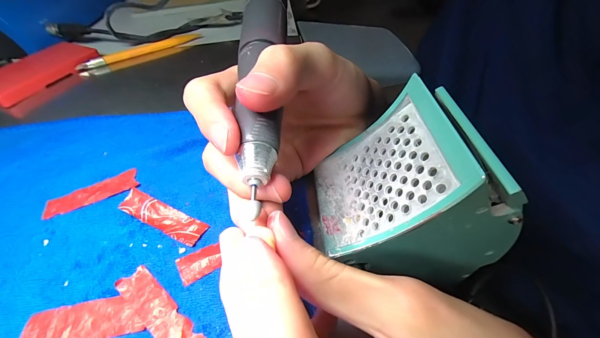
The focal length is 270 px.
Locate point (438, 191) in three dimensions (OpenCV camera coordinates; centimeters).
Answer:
(6.5, 1.1, 12.8)

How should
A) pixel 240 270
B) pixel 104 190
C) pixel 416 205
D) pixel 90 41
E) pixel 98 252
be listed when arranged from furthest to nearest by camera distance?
pixel 90 41, pixel 104 190, pixel 98 252, pixel 416 205, pixel 240 270

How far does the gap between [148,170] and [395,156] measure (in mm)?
171

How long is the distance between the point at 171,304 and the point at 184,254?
2.7 centimetres

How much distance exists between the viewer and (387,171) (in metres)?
0.156

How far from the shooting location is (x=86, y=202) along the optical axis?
0.183 m

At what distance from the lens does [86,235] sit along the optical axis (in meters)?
0.170

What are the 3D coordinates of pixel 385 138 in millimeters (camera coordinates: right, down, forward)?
(52, -18, 166)

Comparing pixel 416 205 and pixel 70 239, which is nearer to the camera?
pixel 416 205

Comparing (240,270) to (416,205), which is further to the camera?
(416,205)

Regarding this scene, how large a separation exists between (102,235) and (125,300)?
0.048 meters

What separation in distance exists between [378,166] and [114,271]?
0.163 meters

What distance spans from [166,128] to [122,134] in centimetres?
3.5

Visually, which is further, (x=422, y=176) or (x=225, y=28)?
(x=225, y=28)

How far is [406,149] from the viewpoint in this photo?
15.1 centimetres

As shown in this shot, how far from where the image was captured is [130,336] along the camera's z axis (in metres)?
0.134

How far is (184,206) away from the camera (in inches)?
7.13

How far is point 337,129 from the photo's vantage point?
0.624 feet

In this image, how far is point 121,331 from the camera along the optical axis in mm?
134

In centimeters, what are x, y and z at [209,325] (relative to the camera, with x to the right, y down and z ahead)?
(-4.6, 7.8, 13.7)

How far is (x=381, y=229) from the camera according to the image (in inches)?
5.76

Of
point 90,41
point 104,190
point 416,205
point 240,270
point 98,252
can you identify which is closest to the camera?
point 240,270

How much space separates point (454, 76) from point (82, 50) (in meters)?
0.403
